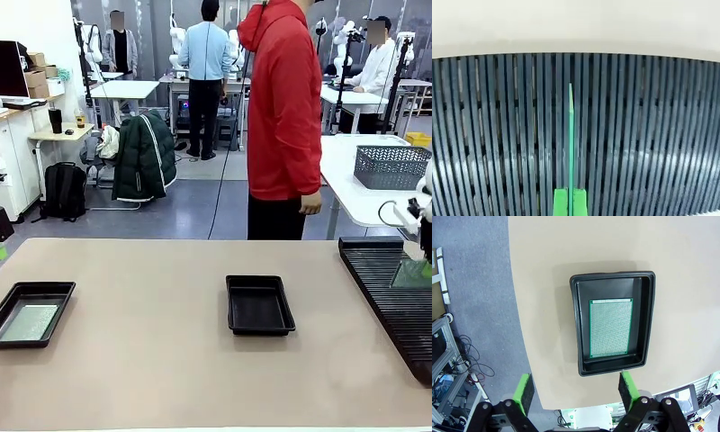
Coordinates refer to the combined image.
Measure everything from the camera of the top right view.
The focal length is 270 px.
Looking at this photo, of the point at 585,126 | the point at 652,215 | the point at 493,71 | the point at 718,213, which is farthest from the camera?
the point at 718,213

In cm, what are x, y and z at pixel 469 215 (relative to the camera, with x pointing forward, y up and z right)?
(24.0, -10.9, -10.9)

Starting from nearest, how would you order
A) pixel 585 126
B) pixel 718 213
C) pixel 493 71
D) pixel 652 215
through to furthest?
pixel 493 71
pixel 585 126
pixel 652 215
pixel 718 213

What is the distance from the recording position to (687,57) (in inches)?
10.14

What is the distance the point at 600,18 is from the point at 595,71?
54 millimetres

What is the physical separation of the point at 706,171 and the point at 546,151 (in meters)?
0.179

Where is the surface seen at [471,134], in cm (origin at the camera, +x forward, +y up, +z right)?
(22.1, -2.2, -9.2)

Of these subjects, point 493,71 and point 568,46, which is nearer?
point 493,71

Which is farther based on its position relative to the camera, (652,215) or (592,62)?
(652,215)

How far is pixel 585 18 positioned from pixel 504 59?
82 mm

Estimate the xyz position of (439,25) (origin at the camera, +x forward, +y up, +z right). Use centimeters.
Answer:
(21.5, 7.9, -12.4)

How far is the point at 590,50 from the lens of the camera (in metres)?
0.242

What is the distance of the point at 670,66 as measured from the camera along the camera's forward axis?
0.234m

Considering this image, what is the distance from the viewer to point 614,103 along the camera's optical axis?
23.4 cm

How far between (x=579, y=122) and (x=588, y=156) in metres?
0.036

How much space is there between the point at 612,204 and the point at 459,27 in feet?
0.749

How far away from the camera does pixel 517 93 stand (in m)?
0.223

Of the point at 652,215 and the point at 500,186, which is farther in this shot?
the point at 652,215

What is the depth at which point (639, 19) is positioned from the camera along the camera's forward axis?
241 mm

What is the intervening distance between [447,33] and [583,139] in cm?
16.0

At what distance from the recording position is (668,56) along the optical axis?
255mm

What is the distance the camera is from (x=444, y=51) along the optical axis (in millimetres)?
221

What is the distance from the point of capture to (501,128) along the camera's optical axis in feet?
0.735
